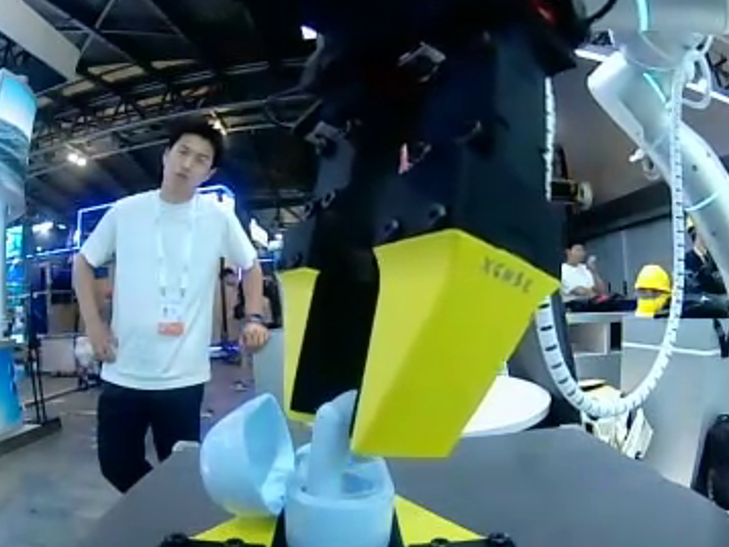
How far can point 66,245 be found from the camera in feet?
17.594

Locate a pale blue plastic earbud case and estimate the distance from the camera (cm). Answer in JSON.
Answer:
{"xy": [337, 543], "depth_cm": 7.7}

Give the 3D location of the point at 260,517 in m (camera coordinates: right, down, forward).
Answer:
(-0.024, 0.057, 0.088)

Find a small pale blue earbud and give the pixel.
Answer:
(331, 427)

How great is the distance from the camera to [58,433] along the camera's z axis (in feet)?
8.667

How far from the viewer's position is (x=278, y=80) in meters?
5.727

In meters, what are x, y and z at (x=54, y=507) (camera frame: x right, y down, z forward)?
(-1.505, 1.076, 1.445)

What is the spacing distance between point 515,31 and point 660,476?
54.7cm

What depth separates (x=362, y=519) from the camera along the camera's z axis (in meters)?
0.078

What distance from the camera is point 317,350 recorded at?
0.099 m

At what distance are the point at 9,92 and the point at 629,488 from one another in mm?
3892

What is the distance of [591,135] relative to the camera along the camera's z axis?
5.055 metres

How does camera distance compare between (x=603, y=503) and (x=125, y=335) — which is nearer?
(x=603, y=503)

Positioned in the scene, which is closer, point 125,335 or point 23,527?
point 125,335

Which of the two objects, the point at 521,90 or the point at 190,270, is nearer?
the point at 521,90

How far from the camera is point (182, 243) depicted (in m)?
1.157

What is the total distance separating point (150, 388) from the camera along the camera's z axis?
108.4cm

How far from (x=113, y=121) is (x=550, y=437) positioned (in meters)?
6.957

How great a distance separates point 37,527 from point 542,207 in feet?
7.096
